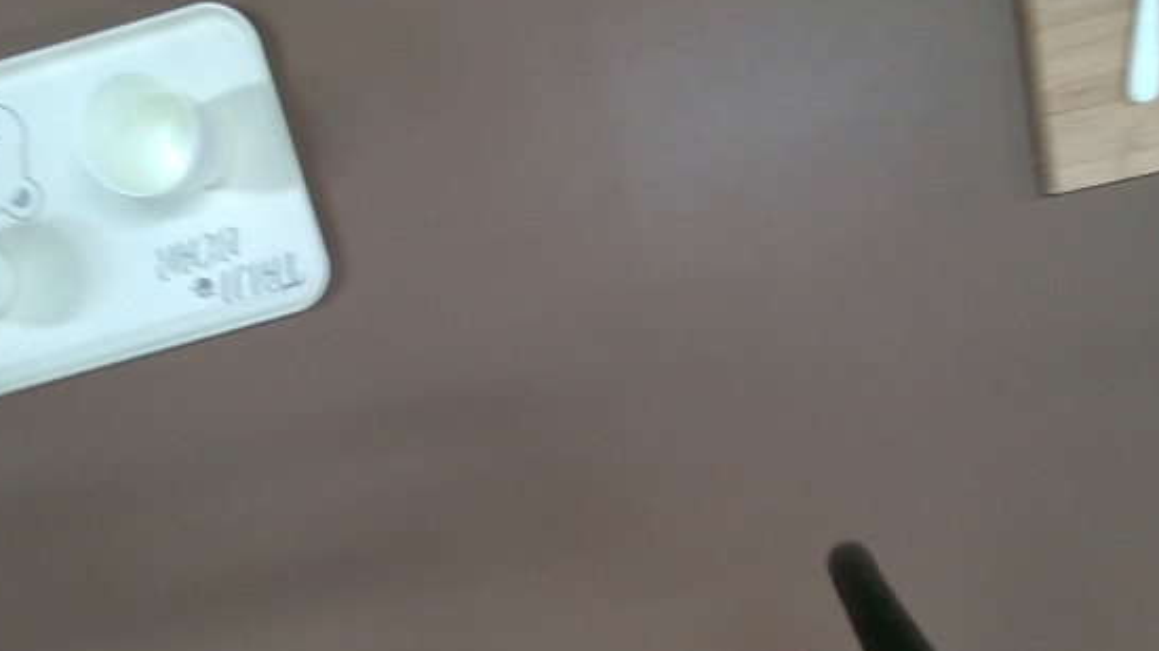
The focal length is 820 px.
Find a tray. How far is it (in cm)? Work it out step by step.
Pixel: (123, 274)
Opposite edges: (52, 47), (139, 355)
Apparent size = sqrt((139 - 52)**2 + (355 - 47)**2) = 320 px
Real size ~ 22.5 cm
Distance = focal length * real size / apparent size = 820 * 22.5 / 320 = 57.7 cm
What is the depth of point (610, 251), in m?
0.599
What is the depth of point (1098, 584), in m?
0.643
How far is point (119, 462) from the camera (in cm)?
62.4
